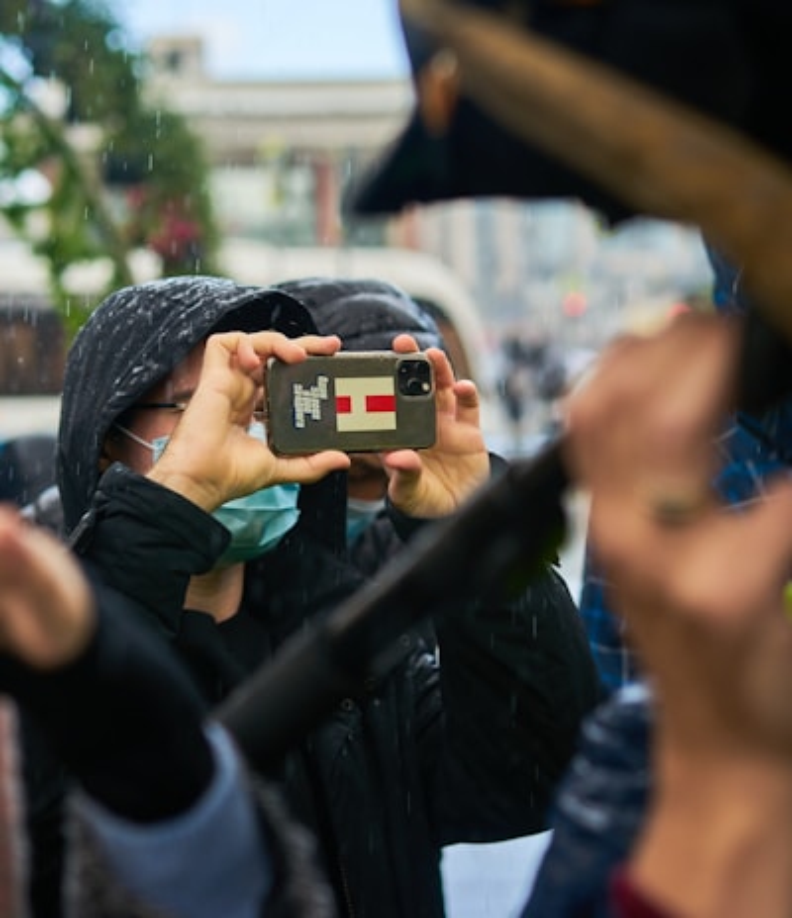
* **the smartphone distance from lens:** 2.24 metres.
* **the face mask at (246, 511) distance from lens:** 2.32 metres.
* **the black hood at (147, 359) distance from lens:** 2.30 metres.
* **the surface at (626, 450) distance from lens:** 1.38 metres.
